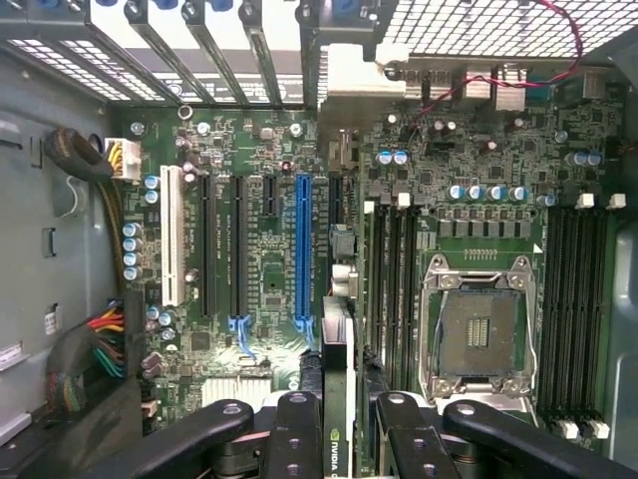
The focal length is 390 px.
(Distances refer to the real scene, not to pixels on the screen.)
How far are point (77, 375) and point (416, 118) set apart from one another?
0.225 meters

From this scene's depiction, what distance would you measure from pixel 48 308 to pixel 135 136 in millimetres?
115

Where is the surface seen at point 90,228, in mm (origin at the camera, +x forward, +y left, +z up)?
(226, 132, 9)

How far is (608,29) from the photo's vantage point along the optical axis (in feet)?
0.586

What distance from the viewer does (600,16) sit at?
0.546ft

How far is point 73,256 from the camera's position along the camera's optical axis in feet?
0.693

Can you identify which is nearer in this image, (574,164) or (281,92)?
(281,92)

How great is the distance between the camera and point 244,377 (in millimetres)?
259

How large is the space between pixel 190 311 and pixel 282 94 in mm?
147

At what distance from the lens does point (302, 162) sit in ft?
0.818

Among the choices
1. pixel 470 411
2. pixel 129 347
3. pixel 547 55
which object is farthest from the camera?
pixel 129 347

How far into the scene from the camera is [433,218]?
9.96 inches

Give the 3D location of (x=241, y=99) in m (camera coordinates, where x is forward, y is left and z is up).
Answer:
(0.232, 0.045, 0.086)

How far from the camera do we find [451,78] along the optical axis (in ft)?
0.759

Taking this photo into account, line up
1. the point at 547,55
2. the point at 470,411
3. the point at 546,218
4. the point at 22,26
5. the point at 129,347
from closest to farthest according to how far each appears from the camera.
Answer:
the point at 470,411 → the point at 22,26 → the point at 547,55 → the point at 129,347 → the point at 546,218

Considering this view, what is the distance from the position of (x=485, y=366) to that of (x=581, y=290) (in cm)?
8.0

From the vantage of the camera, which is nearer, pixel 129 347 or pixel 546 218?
pixel 129 347

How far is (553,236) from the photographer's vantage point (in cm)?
25.0

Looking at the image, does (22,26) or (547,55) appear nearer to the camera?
(22,26)

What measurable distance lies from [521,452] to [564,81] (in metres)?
0.240

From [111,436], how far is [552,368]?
0.272 meters

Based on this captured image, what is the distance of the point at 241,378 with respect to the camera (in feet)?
0.845

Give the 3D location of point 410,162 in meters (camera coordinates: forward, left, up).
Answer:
(0.250, -0.059, 0.052)
